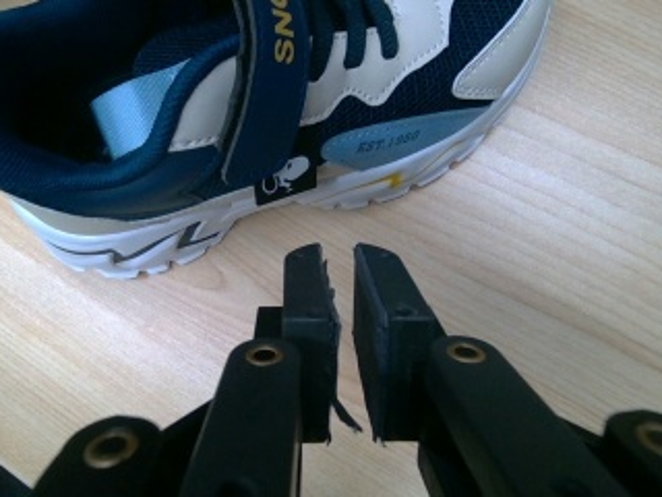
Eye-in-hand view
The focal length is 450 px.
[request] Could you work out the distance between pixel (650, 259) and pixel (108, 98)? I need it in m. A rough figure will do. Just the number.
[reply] 0.21
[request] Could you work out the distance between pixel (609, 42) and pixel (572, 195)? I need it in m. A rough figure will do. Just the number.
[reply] 0.07
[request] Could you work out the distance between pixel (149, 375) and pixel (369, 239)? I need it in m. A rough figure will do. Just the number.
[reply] 0.11
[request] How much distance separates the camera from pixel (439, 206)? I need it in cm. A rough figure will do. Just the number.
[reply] 19
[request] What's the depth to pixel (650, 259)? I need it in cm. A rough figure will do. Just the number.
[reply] 19
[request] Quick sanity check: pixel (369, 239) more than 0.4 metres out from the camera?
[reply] no
